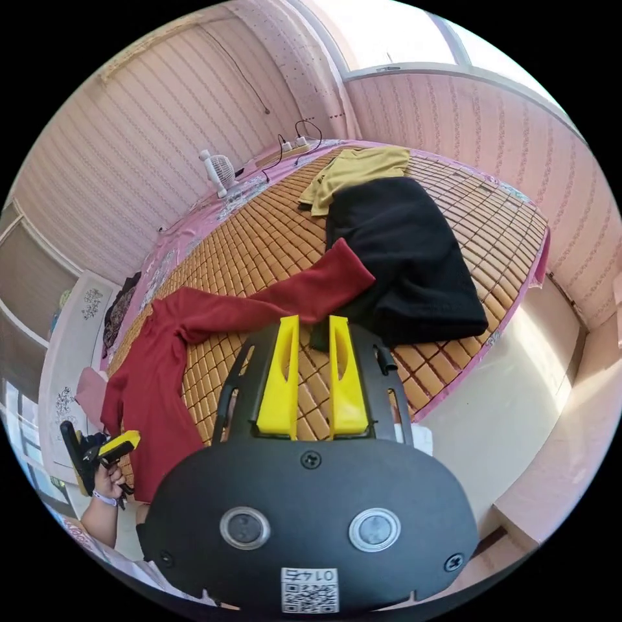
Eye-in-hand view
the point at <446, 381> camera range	15.7 cm
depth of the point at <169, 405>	27.0 cm
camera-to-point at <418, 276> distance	18.1 cm
